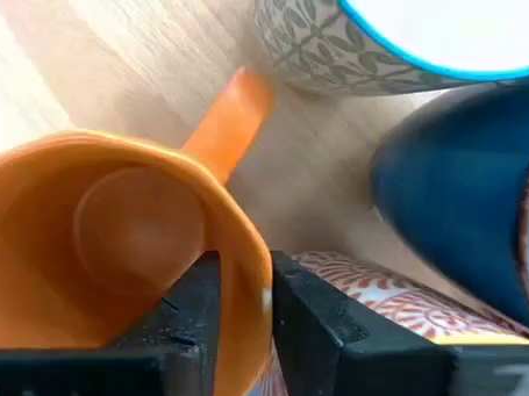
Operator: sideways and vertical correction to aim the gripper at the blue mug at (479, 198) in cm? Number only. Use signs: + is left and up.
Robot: -5.8, 2.4
